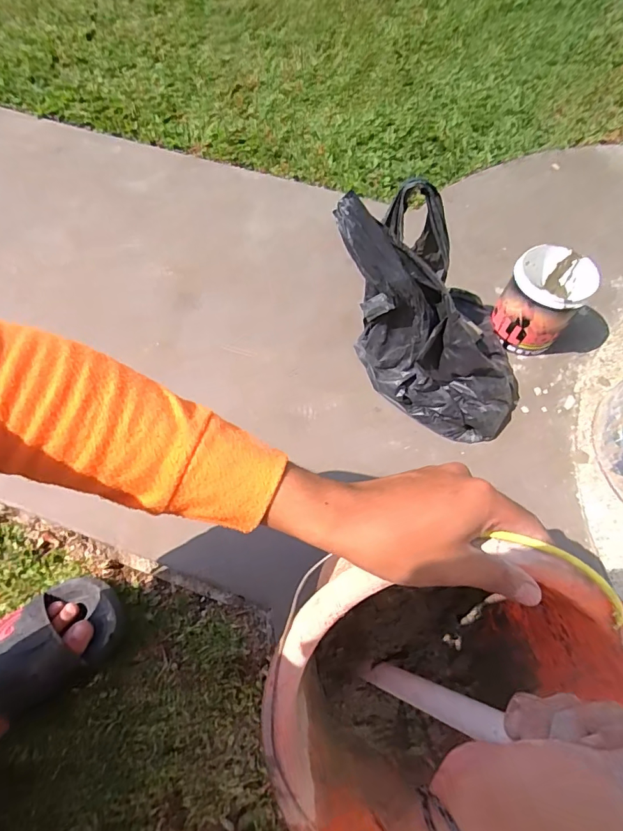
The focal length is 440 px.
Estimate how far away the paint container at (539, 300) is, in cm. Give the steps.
Edges: (584, 256), (506, 350)
Physical span ≈ 18.7 cm
Span in the image = √((584 - 506)² + (350 - 256)²) = 122 px
Depth = focal length × physical span / span in the image = 440 × 18.7 / 122 = 67.4 cm
